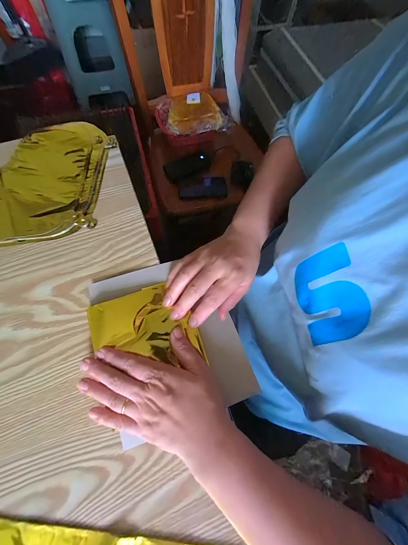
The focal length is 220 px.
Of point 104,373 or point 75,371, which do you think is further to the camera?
point 75,371

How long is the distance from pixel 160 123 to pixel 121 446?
0.933 metres

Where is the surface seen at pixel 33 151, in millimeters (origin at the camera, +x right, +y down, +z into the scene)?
(-273, -192, 357)

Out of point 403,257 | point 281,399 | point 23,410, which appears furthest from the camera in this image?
point 281,399

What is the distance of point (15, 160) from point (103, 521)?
0.481m

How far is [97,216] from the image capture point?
33.3 cm

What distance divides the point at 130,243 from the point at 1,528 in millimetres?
318

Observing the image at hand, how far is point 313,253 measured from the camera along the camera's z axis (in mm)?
199

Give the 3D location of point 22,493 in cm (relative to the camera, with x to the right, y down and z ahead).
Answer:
(-18.2, 22.1, 22.4)

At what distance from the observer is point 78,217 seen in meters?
0.327

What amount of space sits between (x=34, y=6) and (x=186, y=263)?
70.08 inches

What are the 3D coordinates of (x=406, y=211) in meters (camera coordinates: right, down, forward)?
(0.140, -0.042, 0.154)

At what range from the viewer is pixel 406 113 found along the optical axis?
0.164 metres

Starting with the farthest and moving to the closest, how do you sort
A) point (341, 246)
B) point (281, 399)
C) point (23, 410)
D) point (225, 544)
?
point (281, 399) → point (23, 410) → point (225, 544) → point (341, 246)

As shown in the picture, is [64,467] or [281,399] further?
[281,399]

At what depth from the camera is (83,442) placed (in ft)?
0.788

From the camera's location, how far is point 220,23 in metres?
0.763

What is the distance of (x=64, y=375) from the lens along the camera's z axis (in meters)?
0.261

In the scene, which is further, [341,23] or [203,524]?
[341,23]

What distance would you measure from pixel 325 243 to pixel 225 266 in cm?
10.7

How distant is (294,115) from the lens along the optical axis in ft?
0.982

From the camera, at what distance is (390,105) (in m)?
0.178

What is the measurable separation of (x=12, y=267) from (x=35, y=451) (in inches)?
8.68
